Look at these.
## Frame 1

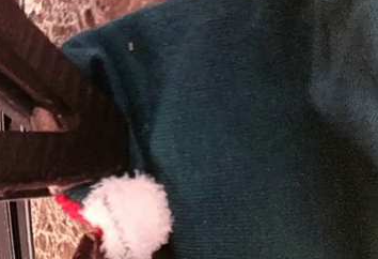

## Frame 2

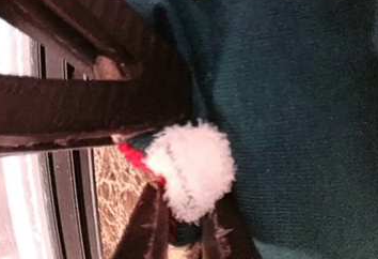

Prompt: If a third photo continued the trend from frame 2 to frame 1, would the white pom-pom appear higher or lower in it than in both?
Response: lower

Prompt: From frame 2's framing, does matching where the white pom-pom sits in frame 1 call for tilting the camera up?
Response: yes

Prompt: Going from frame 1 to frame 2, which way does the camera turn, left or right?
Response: left

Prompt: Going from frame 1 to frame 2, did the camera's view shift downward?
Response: yes

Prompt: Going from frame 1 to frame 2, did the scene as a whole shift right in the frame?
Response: yes

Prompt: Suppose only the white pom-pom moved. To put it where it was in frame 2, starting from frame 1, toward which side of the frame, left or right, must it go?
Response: right

